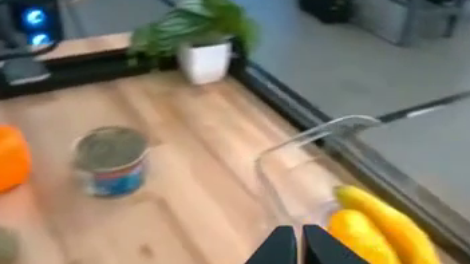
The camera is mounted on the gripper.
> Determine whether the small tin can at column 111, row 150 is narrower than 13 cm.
yes
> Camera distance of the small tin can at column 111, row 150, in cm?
49.0 cm
